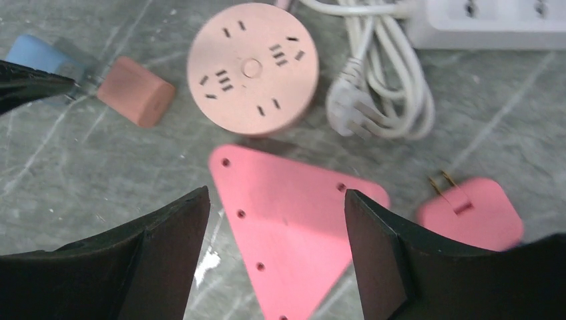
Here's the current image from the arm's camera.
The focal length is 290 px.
After rotating the picture half a turn, is the pink charger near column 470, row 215 on the right or left of the pink triangle?
A) left
B) right

A

Which vertical rule-of-thirds line is the pink charger nearer to: right or left?
A) right
B) left

A

